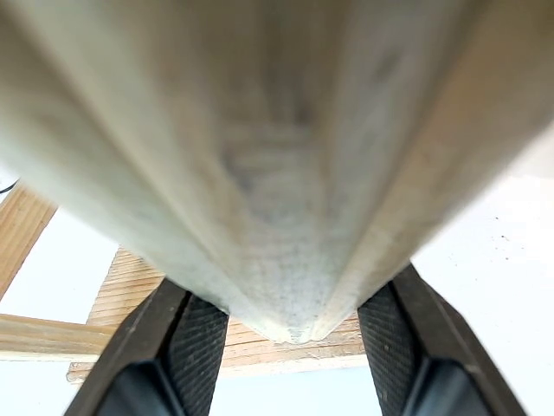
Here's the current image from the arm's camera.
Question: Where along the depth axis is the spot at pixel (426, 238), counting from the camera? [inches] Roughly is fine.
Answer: In camera coordinates, the spot at pixel (426, 238) has a depth of 2 inches.

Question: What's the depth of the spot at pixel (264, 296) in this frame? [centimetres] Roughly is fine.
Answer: From where the picture was taken, the spot at pixel (264, 296) is about 7 centimetres away.

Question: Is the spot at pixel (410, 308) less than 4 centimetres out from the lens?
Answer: No

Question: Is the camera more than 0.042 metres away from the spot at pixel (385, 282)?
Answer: Yes

